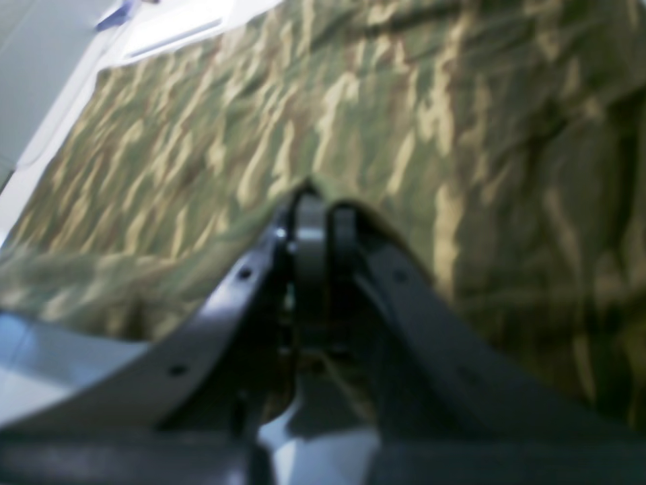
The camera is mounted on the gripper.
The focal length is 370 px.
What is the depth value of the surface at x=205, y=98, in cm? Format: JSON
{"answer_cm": 44.7}
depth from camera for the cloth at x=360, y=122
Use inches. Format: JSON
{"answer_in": 12.5}
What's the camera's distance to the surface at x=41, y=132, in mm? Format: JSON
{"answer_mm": 633}
